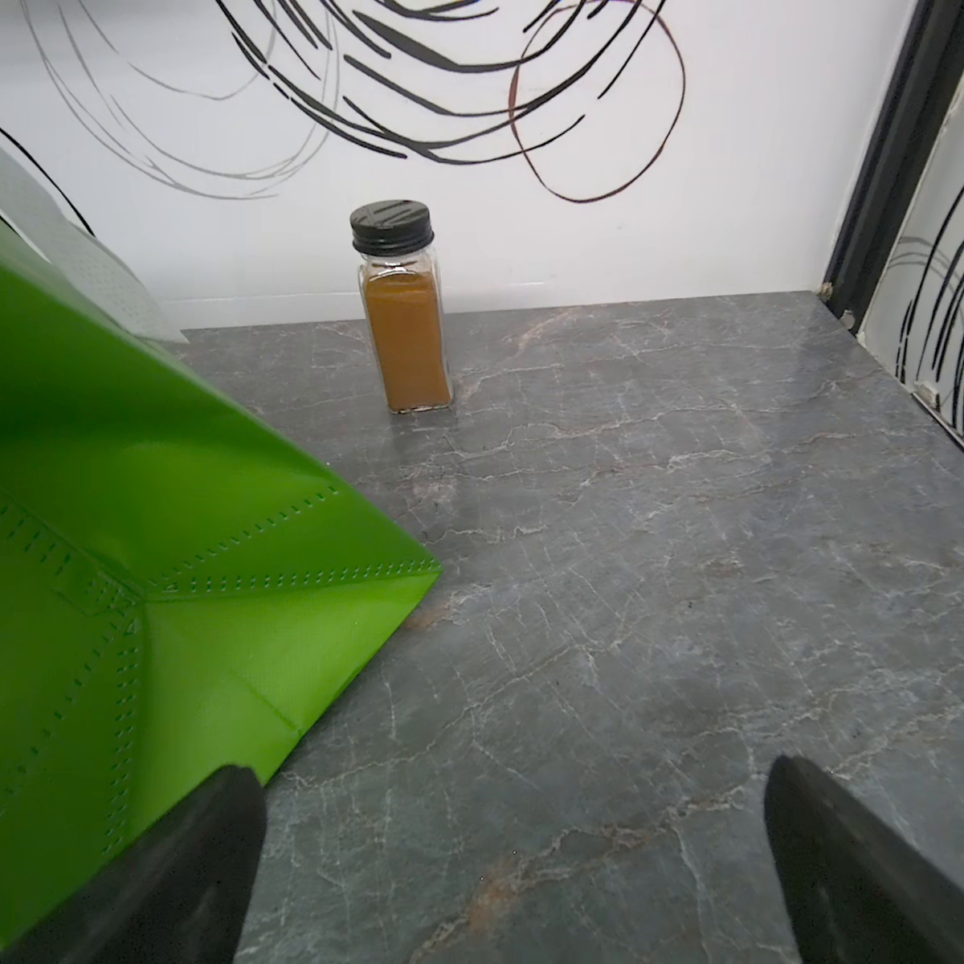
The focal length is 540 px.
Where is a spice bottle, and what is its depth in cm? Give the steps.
Location: (392, 226)
Edge pixels: (365, 311), (439, 300)
Size in the image = √((439 - 365)² + (311 - 300)²) = 75 px
Actual size ≈ 4.1 cm
Depth = focal length · actual size / size in the image = 540 · 4.1 / 75 = 29.5 cm
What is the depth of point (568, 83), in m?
0.377
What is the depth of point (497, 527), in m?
0.269
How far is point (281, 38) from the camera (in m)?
0.362
